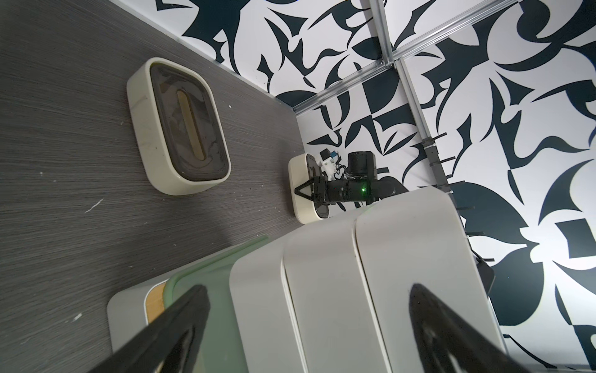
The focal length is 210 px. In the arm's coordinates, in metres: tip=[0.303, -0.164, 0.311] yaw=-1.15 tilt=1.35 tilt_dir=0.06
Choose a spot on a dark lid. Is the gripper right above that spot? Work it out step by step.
Dark lid: pixel (193, 136)
Spot straight below the gripper: (67, 333)
Gap right in the picture ≈ 0.003 m
Gap up in the picture ≈ 0.246 m
Picture right, in the arm's axes = (cos(yaw), sin(yaw)) = (cos(-1.15), sin(-1.15)) = (0.408, -0.913)
Picture up, in the arm's axes = (-sin(yaw), cos(yaw)) = (0.913, 0.408)
Move = gap right * picture right + gap up * picture up = 0.003 * (0.408, -0.913) + 0.246 * (0.913, 0.408) = (0.226, 0.098) m
Goal = tip + move = (0.303, -0.164) + (0.226, 0.098) = (0.529, -0.066) m
Distance to move = sqrt(0.226^2 + 0.098^2) = 0.246 m
Lined up (within 0.02 m)? 0.246 >= 0.02, so no
